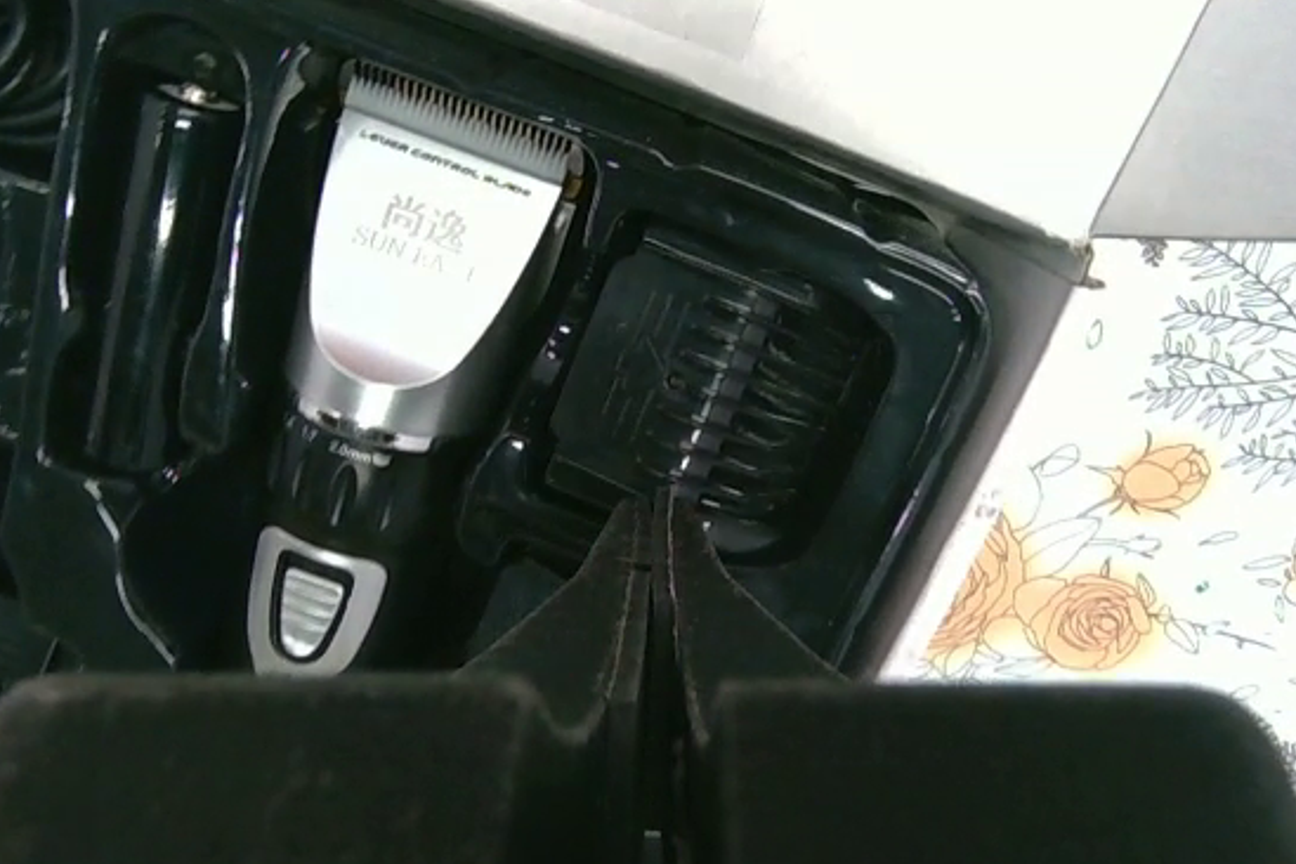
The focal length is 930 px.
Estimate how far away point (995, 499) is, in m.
0.146
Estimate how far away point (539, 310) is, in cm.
15.8
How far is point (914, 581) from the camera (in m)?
0.153
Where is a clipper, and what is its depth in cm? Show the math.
Position in the image: (444, 211)
Edge pixels: (288, 362), (488, 408)
Size in pixels = sqrt((488 - 288)^2 + (408 - 362)^2) = 205 px
True size: about 3.5 cm
Depth = focal length * true size / size in pixels = 930 * 3.5 / 205 = 15.9 cm
